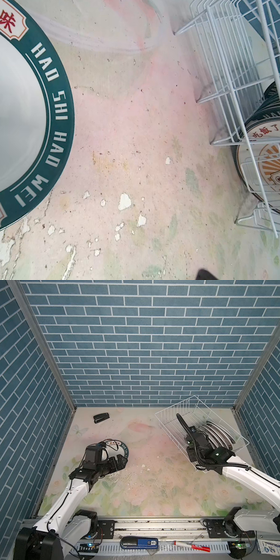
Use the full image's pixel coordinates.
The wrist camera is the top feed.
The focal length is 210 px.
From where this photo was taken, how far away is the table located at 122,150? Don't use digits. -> Twenty-six centimetres.
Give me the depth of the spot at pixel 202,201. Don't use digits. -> Thirty-seven centimetres.
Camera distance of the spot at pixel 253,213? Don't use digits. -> Fifty centimetres.
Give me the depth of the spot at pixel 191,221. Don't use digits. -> Thirty-four centimetres.
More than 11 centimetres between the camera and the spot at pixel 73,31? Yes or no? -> Yes.
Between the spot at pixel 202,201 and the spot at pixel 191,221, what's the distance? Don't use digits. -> Five centimetres.
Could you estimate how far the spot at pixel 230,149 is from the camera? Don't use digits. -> Forty-seven centimetres.
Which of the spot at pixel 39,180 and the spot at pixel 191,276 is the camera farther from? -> The spot at pixel 191,276.
